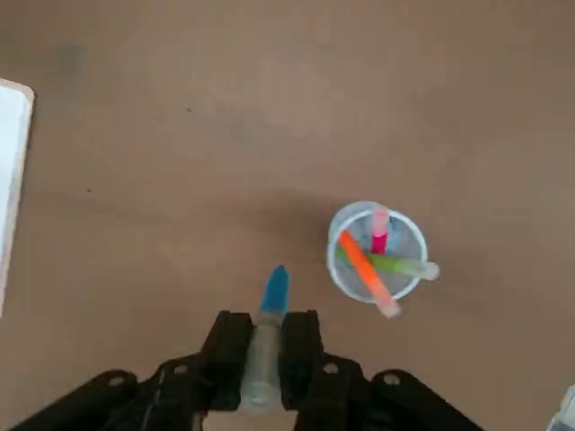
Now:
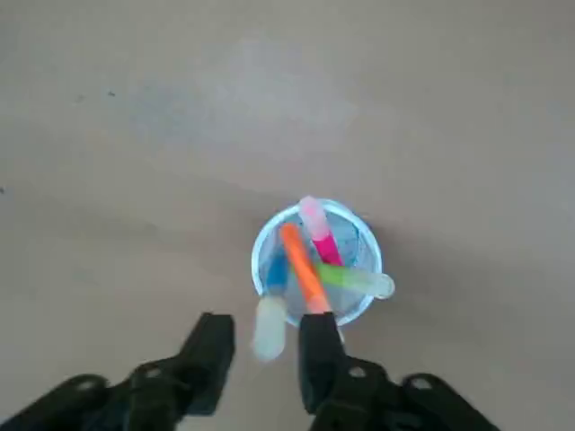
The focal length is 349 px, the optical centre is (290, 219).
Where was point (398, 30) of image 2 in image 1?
[432, 66]
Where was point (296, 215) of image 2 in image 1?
[365, 217]
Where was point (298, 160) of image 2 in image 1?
[348, 169]
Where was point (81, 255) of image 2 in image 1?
[157, 246]
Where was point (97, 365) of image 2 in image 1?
[168, 339]
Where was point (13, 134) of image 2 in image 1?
[100, 142]
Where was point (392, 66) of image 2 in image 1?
[426, 96]
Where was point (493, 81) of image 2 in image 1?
[505, 110]
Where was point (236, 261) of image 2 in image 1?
[293, 251]
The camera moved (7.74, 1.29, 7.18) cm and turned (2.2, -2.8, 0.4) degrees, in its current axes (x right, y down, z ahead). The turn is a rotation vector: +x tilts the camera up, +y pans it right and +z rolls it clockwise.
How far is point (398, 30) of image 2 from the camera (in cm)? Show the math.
Match in image 1: (432, 66)
Lens distortion: small
Without the rotation = (432, 66) rotated by (-2.2, 2.8, -0.4) degrees = (449, 78)
Disparity in x = 449 - 398 = 51 px
Pixels from centre = 449 - 290 = 159 px
Depth = (focal length * move right - pixels from centre * move ahead) / disparity = (349 * 7.74 - 159 * 7.18) / 51 = (2701.26 - 1141.62) / 51 = 1559.64 / 51 = 30.6 cm
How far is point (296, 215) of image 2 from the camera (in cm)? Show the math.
Match in image 1: (365, 217)
Lens distortion: small
Without the rotation = (365, 217) rotated by (-2.2, 2.8, -0.4) degrees = (383, 230)
Disparity in x = 383 - 296 = 87 px
Pixels from centre = 383 - 290 = 93 px
Depth = (focal length * move right - pixels from centre * move ahead) / disparity = (349 * 7.74 - 93 * 7.18) / 87 = (2701.26 - 667.74) / 87 = 2033.52 / 87 = 23.4 cm
